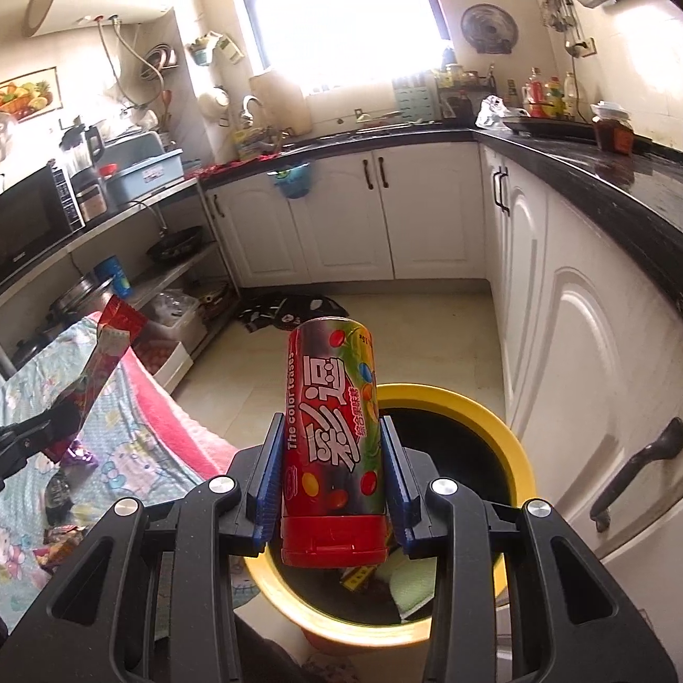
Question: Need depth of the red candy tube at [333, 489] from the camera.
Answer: 9.2 centimetres

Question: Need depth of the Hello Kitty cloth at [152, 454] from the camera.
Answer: 28.6 centimetres

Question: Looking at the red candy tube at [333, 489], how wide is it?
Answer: 3.1 centimetres

